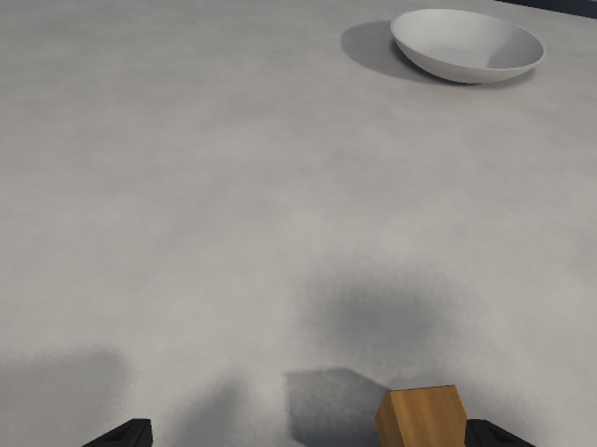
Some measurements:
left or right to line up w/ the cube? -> right
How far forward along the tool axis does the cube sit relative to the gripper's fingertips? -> 44mm
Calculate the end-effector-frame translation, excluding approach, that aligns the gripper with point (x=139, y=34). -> left 170mm; up 147mm
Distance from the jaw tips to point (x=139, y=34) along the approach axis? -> 383mm
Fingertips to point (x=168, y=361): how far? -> 107mm
